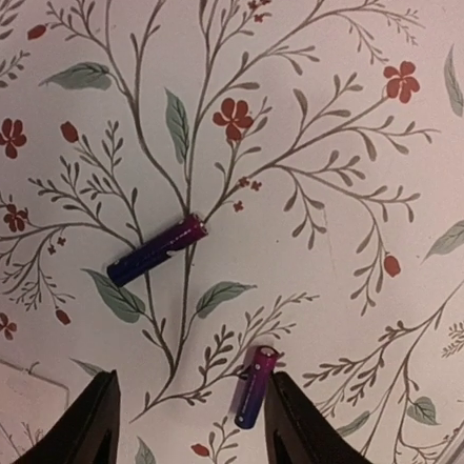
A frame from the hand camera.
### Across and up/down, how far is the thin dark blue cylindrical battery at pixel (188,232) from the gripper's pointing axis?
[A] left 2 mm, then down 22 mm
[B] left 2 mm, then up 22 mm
[B] left 2 mm, then up 22 mm

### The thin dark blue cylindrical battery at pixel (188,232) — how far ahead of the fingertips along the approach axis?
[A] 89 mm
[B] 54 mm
[B] 54 mm

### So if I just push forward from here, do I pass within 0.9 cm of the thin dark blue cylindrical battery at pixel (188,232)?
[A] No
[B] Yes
[A] No

